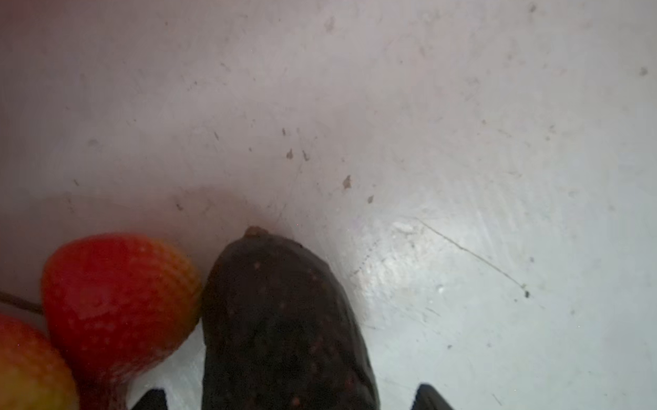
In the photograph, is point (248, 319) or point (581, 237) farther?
point (581, 237)

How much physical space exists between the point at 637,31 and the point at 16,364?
185mm

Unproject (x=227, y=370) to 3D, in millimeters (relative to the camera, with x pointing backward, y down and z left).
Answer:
(-80, 36, 24)

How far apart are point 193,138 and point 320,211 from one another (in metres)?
0.045

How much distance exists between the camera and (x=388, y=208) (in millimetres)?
120

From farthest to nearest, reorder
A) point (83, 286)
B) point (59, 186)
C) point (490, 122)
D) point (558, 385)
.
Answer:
point (558, 385) > point (490, 122) > point (59, 186) > point (83, 286)

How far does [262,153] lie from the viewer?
0.108 metres

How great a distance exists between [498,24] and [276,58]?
68 millimetres

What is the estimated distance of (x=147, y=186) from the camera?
10.2 cm

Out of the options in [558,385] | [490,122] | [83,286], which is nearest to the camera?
[83,286]

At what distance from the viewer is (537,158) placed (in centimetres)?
12.7

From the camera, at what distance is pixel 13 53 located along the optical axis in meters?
0.089

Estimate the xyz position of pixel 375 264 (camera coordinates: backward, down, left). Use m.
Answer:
(-0.123, 0.019, -0.015)

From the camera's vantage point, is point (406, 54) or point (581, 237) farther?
point (581, 237)

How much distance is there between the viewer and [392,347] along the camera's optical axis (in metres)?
0.130

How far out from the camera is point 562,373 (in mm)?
147

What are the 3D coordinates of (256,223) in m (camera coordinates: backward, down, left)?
(-0.111, 0.006, 0.024)

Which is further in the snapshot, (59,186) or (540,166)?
(540,166)

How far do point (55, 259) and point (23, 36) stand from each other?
60 millimetres

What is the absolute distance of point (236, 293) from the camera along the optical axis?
0.272 ft

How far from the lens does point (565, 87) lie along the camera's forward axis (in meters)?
0.124

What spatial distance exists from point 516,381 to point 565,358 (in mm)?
20
